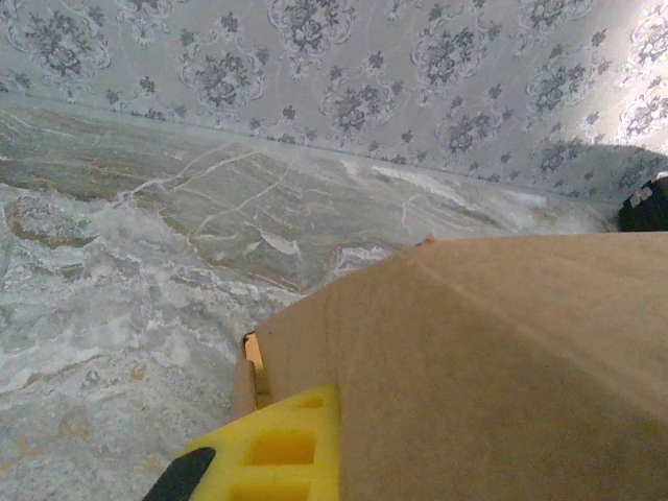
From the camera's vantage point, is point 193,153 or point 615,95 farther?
point 615,95

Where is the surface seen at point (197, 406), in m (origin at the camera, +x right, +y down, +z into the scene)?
(-0.073, 0.080, 0.211)

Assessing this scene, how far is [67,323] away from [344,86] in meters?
0.267

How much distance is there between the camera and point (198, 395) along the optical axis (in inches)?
8.43

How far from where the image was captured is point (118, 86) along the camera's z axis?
1.066 feet

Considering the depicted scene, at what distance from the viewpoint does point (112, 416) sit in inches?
7.73

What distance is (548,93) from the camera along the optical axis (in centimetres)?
37.2

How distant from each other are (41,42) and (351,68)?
230 mm

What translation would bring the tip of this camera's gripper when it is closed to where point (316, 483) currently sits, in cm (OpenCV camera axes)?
(-0.4, -0.4, -3.9)

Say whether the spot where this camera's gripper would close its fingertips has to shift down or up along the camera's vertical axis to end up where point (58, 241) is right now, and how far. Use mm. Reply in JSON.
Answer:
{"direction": "up", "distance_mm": 41}

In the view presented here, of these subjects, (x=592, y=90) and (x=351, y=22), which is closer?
(x=351, y=22)

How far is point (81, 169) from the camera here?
27.7cm

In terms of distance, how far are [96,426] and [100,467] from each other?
19mm

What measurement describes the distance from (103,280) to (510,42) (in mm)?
346

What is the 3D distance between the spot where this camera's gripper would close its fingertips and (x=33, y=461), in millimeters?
169

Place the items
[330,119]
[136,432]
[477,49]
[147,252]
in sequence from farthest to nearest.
1. [330,119]
2. [477,49]
3. [147,252]
4. [136,432]

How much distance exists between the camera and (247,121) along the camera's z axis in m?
0.363

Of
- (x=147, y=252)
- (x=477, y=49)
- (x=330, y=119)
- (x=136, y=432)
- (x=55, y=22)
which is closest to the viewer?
(x=136, y=432)

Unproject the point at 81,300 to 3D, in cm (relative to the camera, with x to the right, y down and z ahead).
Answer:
(-14.2, 2.7, 22.5)

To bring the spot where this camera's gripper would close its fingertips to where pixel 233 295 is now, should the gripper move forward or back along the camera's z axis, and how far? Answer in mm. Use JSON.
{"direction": "forward", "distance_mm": 162}

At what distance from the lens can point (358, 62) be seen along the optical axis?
330mm

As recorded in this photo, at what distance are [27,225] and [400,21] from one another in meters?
0.289

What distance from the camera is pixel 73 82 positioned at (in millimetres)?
318

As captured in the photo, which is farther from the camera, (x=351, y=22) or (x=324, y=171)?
(x=324, y=171)

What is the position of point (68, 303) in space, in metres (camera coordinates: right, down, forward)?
(-0.148, 0.028, 0.222)

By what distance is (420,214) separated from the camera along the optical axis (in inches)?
14.03

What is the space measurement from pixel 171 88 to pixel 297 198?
13.9 cm
